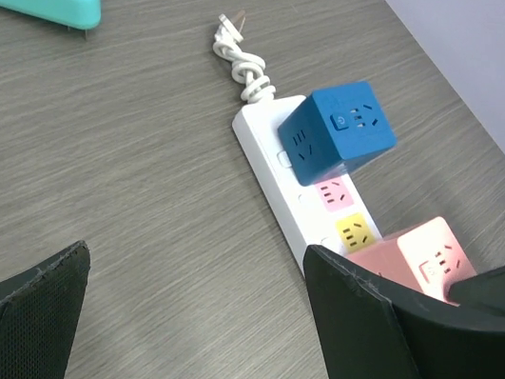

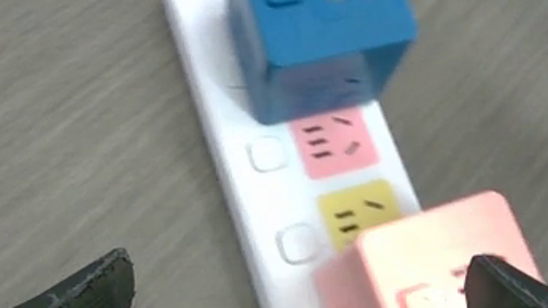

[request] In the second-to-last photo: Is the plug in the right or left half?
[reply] Right.
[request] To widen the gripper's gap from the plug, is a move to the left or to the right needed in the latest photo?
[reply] Left.
